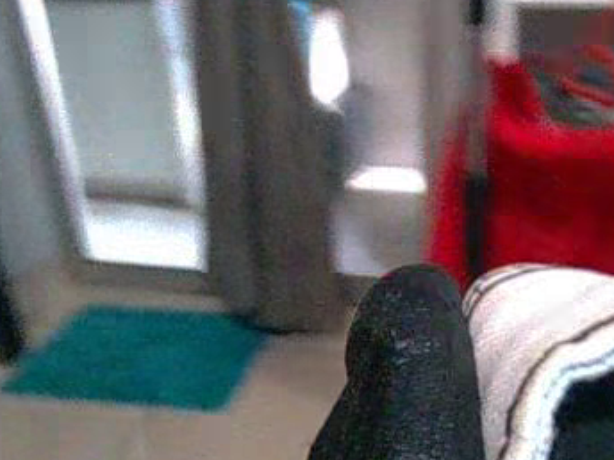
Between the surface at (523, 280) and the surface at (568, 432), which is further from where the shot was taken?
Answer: surface at (523, 280)
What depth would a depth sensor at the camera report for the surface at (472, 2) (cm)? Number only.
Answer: 52.6
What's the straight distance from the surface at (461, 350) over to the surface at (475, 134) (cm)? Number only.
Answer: 53.5
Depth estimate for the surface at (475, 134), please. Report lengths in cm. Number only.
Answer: 58.2
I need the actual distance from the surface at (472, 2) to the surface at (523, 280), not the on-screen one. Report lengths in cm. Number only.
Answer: 47.9
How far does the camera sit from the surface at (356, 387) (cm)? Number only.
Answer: 7.0
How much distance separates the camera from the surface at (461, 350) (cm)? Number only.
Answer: 6.9
